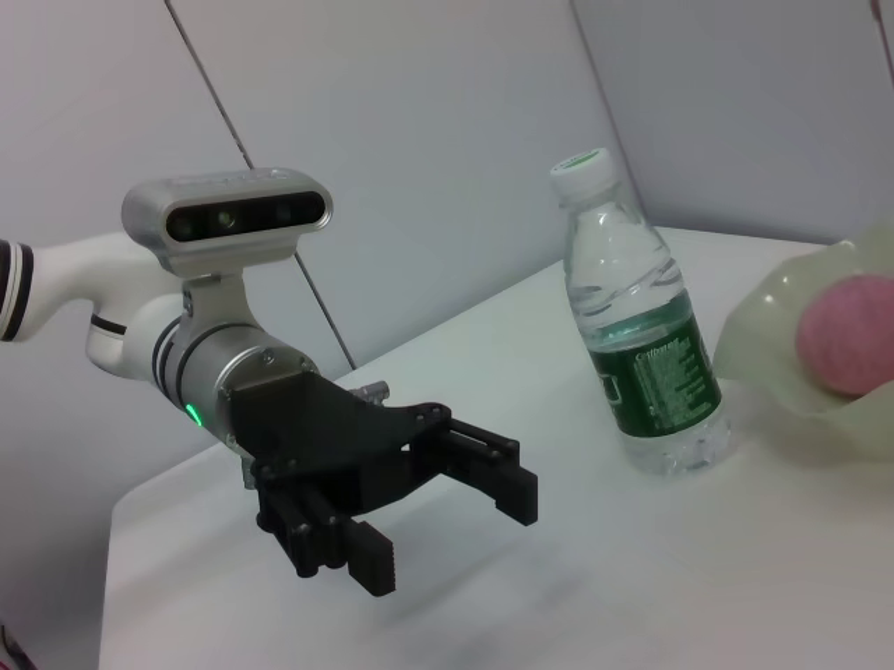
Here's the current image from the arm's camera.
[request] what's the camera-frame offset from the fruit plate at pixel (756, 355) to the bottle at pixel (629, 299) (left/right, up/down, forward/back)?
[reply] left by 7.9 cm; up by 2.9 cm; back by 4.6 cm
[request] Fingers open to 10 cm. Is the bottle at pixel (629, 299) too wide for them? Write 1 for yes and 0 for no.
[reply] 0
